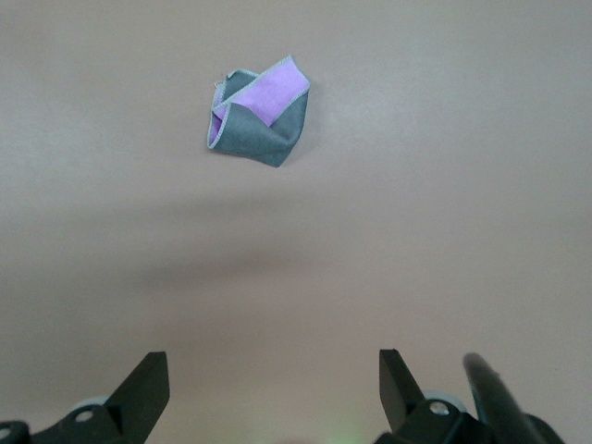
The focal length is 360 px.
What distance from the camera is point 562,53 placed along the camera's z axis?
0.535 meters

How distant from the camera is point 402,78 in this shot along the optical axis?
544 millimetres

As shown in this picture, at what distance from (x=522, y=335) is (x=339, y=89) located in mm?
536

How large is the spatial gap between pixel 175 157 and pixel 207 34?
192 millimetres

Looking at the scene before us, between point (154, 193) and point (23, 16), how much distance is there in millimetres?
313

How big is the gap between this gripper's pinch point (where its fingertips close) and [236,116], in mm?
413

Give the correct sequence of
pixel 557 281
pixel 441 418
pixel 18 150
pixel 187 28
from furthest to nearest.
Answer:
pixel 557 281 > pixel 18 150 > pixel 187 28 > pixel 441 418

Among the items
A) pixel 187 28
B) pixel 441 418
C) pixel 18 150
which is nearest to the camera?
pixel 441 418

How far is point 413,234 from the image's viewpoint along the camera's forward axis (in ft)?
1.957

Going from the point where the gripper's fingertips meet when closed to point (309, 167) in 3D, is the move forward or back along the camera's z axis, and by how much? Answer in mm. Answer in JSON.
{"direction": "forward", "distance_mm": 411}

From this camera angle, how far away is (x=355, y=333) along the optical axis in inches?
25.00

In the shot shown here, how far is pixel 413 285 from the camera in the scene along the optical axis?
0.615 meters

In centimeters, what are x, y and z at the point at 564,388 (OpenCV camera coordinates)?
(49.4, 30.7, 65.8)

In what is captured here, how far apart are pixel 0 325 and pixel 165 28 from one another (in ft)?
1.926

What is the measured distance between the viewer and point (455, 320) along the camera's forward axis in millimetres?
629

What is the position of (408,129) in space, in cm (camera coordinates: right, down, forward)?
(17.3, -14.7, 56.0)

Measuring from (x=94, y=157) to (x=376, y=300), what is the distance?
1.718 ft

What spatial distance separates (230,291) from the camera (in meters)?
0.618

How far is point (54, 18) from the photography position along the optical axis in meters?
0.526

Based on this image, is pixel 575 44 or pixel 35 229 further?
pixel 35 229

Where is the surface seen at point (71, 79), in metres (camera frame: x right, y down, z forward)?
(-0.348, -0.222, 0.545)

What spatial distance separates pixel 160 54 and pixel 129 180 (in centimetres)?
20.3

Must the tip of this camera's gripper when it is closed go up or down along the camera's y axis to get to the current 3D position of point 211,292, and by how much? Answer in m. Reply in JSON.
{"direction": "down", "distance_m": 0.060}

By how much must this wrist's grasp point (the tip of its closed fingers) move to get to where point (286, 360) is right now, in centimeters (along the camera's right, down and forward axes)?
(-1.1, 18.8, 48.3)

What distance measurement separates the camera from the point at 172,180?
1.898 ft

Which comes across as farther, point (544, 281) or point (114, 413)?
point (544, 281)

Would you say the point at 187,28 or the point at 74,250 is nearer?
the point at 187,28
